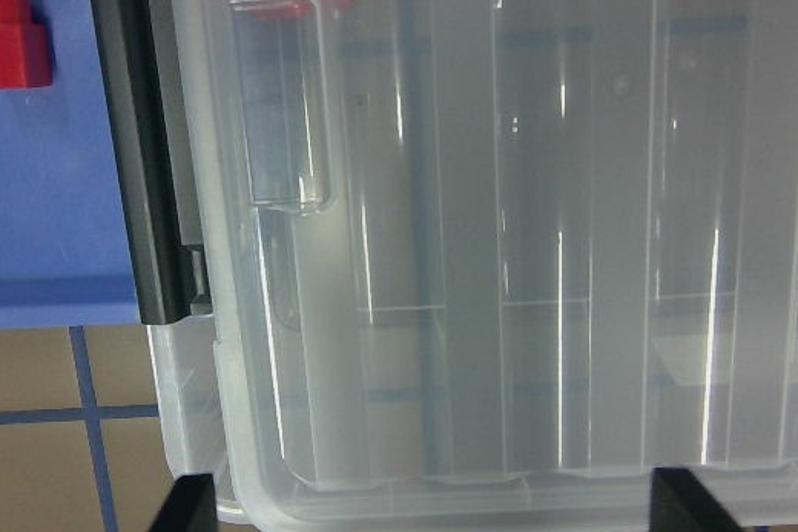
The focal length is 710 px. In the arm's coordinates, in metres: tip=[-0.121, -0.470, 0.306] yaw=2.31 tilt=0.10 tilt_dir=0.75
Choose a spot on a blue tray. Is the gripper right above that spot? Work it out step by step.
Blue tray: at (3, 235)
Spot straight below the gripper: (395, 221)
Offset right in the picture ≈ -0.254 m
Offset up in the picture ≈ -0.003 m
Picture right, in the arm's axes = (cos(yaw), sin(yaw)) = (cos(2.31), sin(2.31)) = (-0.674, 0.739)
Picture up, in the arm's axes = (-sin(yaw), cos(yaw)) = (-0.739, -0.674)
Move = offset right · picture right + offset up · picture up = -0.254 · (-0.674, 0.739) + (-0.003) · (-0.739, -0.674) = (0.173, -0.186) m
Target = tip + move = (-0.121, -0.470) + (0.173, -0.186) = (0.052, -0.656) m
Distance to move = √(0.173² + (-0.186)²) = 0.254 m
Lined up (within 0.02 m)? 0.254 ≥ 0.02, so no
